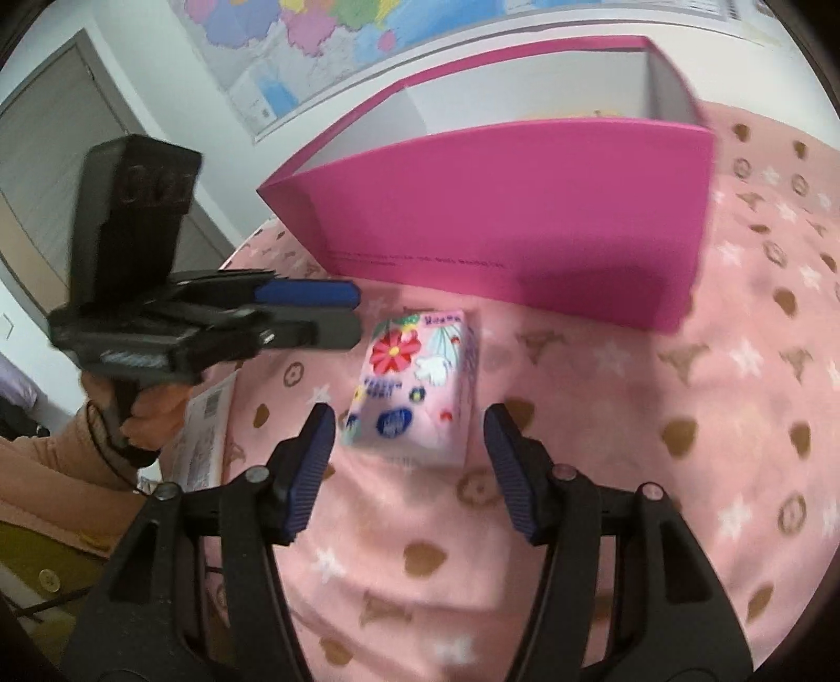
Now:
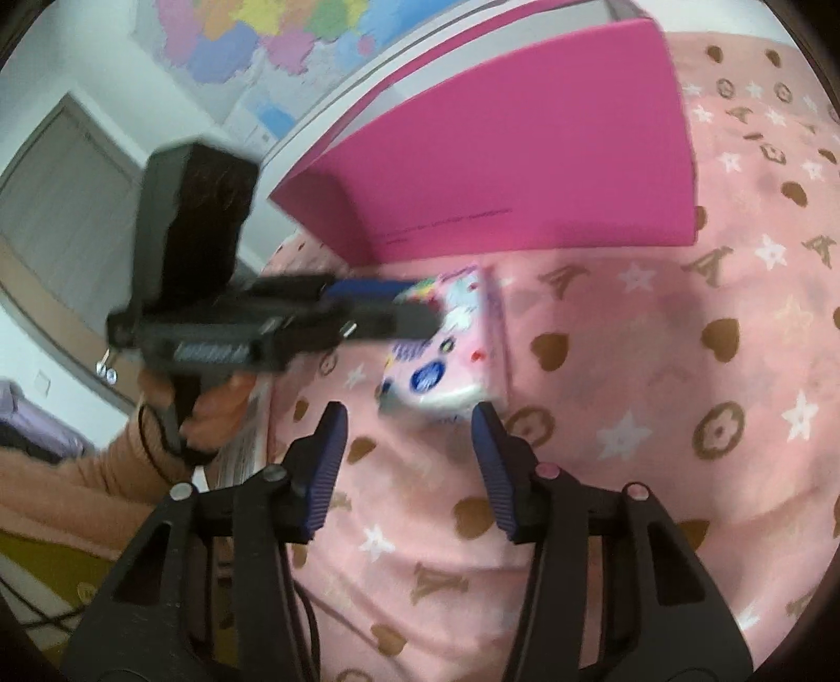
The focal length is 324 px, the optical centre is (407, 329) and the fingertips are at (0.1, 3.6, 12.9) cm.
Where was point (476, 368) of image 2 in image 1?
[442, 426]
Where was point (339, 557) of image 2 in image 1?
[291, 572]
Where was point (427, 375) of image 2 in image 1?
[394, 420]
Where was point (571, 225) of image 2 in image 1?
[559, 290]
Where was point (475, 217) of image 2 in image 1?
[464, 263]
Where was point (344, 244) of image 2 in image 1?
[323, 251]
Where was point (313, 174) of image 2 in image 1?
[299, 181]
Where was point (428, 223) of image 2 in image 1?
[413, 256]
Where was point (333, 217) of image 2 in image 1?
[313, 224]
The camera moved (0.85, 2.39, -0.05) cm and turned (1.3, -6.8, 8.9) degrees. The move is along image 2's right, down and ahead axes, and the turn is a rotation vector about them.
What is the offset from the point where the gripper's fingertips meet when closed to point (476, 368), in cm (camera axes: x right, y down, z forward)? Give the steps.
Same point in image 1: (442, 426)
Lens distortion: small
Without the rotation = (442, 426) rotated by (-1.3, 6.8, -8.9) degrees = (498, 427)
Parallax in y = 427 - 368 = 59 px
Pixels from centre = 427 - 329 = 98 px
Depth = (focal length * move down - pixels from centre * move ahead) / parallax = (324 * 2.39 - 98 * (-0.05)) / 59 = (774.36 - (-4.9)) / 59 = 779.26 / 59 = 13.2 cm
Right of the camera = (x - centre x) * depth / focal length = (476 - 407) * 13.2 / 324 = 2.8 cm
Down from the camera = (y - centre y) * depth / focal length = (368 - 329) * 13.2 / 324 = 1.6 cm
From the fingertips = (right, down, depth) - fingertips = (2.8, 1.6, 13.2) - (0.1, 3.6, 12.9) = (2.7, -2.0, 0.3) cm
Between the fingers? no
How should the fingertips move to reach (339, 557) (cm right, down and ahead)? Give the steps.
Same point in image 1: (291, 572)
Lens distortion: too large to triangulate
Estimated depth: about 12.8 cm
Right of the camera: about -3.4 cm
Down from the camera: about 11.2 cm
From the fingertips = (right, down, depth) - fingertips = (-3.4, 11.2, 12.8) - (0.1, 3.6, 12.9) = (-3.5, 7.6, -0.1) cm
Between the fingers? no
